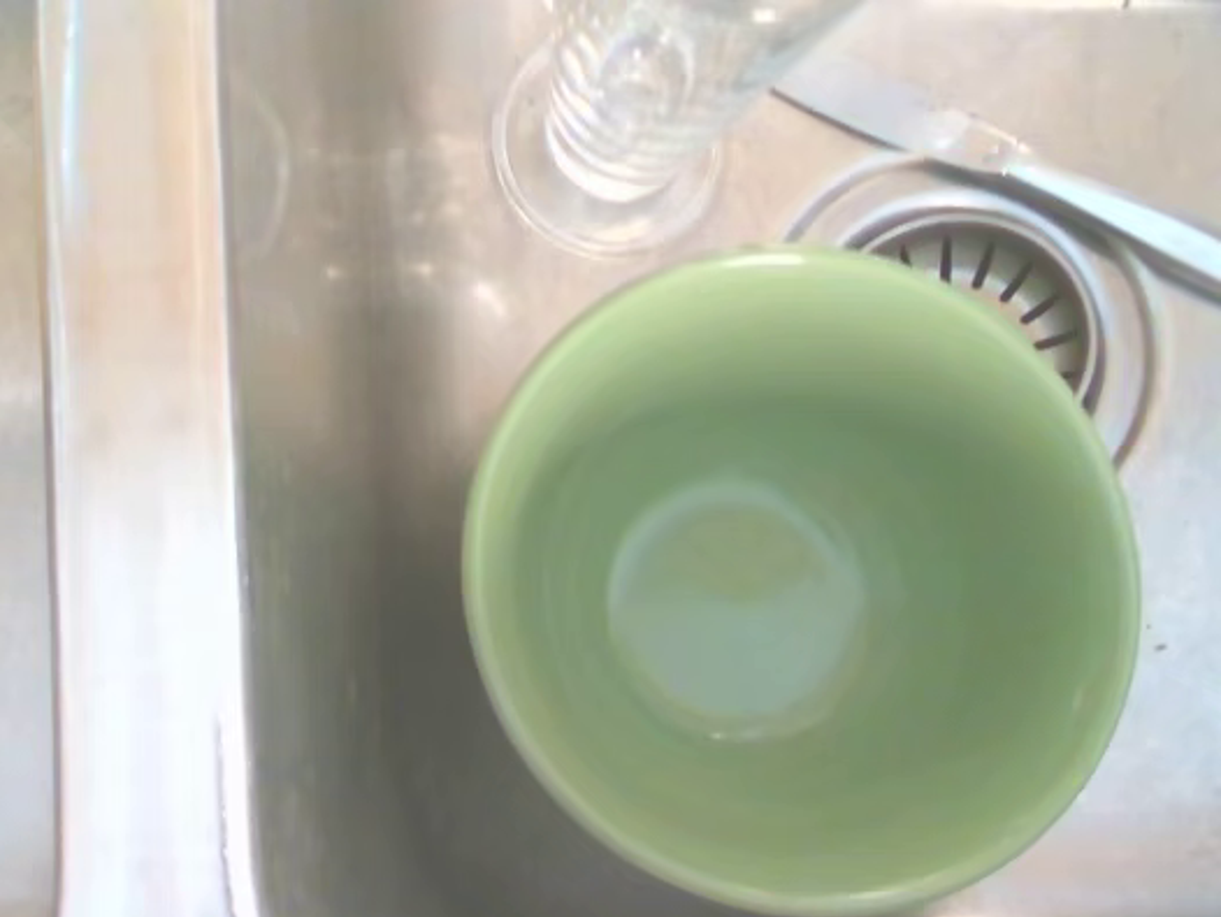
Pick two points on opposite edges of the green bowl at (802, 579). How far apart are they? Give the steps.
True size ≈ 15.9 cm
Edges: (465, 582), (1138, 582)
Apparent size = 1138 - 465 = 673 px
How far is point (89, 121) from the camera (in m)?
0.21
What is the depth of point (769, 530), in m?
0.41
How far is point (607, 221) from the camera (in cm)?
42.3
